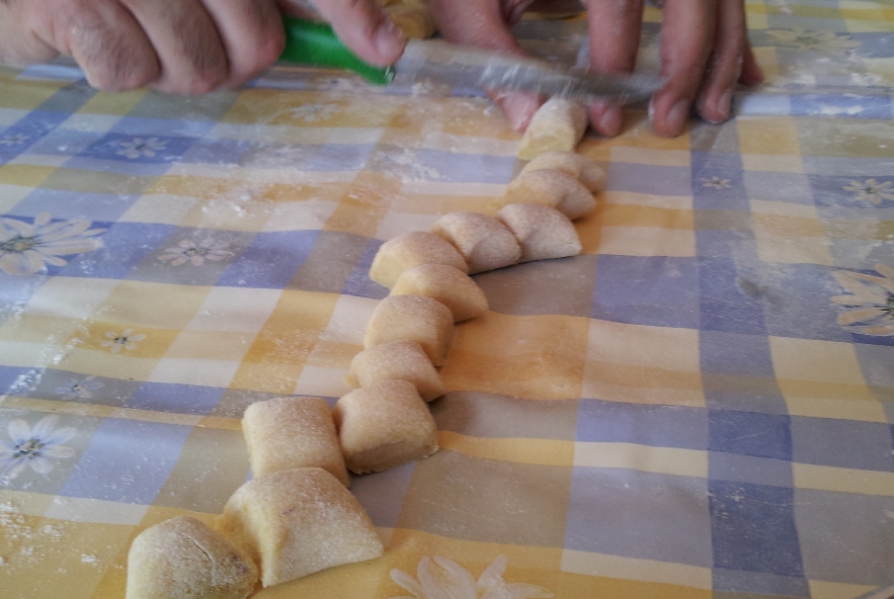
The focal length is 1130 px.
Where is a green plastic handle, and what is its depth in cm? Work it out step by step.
Position in the image: (326, 51)
Edge pixels: (286, 31), (391, 79)
Span in the image = √((391 − 286)² + (79 − 31)²) = 115 px
True span ≈ 4.3 cm
Distance from the camera = focal length × true span ÷ span in the image = 1130 × 4.3 ÷ 115 = 42.3 cm
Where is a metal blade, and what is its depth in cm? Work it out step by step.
Position in the image: (514, 74)
Edge pixels: (399, 60), (656, 90)
Span in the image = √((656 − 399)² + (90 − 60)²) = 259 px
True span ≈ 10.6 cm
Distance from the camera = focal length × true span ÷ span in the image = 1130 × 10.6 ÷ 259 = 46.2 cm
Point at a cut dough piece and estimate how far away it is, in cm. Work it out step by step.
Position in the image: (299, 524)
Edge pixels: (220, 516), (378, 536)
Span in the image = √((378 − 220)² + (536 − 516)²) = 159 px
True span ≈ 4.2 cm
Distance from the camera = focal length × true span ÷ span in the image = 1130 × 4.2 ÷ 159 = 29.8 cm
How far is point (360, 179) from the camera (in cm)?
45.4
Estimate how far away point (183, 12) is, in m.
0.41
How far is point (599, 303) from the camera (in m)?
0.38
